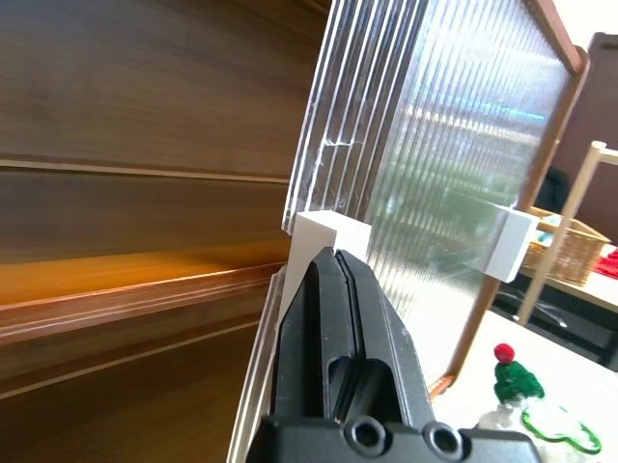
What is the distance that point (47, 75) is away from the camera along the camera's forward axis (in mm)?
240

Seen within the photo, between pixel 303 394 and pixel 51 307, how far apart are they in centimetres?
12.5

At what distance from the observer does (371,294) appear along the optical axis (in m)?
0.085

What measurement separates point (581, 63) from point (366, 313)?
0.388 meters

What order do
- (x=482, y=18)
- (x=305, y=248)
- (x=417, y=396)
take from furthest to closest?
(x=482, y=18)
(x=305, y=248)
(x=417, y=396)

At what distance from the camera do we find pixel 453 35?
169mm

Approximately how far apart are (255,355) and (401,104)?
11.9cm

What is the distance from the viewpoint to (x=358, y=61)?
0.130 meters

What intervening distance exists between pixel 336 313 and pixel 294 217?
57mm

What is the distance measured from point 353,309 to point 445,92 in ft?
0.461

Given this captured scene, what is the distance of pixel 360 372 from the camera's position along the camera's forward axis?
69mm

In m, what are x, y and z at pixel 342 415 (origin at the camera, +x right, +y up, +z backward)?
(0.006, -0.035, -0.072)

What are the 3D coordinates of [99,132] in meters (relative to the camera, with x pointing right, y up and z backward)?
(-0.150, 0.072, -0.272)

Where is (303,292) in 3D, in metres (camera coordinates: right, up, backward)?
(-0.001, -0.014, -0.089)

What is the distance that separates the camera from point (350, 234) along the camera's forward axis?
119 millimetres

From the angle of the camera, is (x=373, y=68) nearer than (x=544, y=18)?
Yes

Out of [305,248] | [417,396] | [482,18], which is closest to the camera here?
[417,396]

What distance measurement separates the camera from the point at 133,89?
27.8 centimetres

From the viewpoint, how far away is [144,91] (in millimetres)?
284

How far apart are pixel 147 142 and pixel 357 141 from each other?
0.702ft

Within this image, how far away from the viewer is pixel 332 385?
6.7 centimetres

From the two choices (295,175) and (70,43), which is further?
(70,43)
